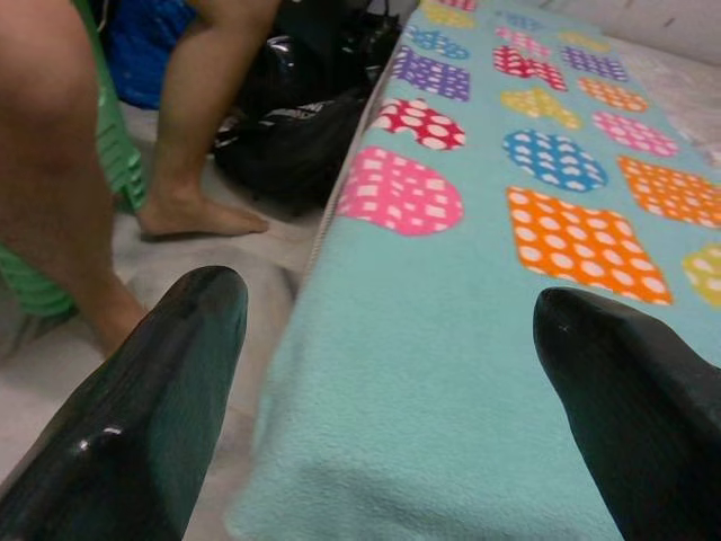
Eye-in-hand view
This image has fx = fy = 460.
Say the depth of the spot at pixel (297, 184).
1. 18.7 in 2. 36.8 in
2
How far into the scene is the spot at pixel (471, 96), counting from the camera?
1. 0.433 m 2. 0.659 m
2
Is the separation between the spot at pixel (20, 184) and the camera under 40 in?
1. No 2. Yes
2
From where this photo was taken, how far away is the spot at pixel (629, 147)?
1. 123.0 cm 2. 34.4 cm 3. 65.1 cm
3
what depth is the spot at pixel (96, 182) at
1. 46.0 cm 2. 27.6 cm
1
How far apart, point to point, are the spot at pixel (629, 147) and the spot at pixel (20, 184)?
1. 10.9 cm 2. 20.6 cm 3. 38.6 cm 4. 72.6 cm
4
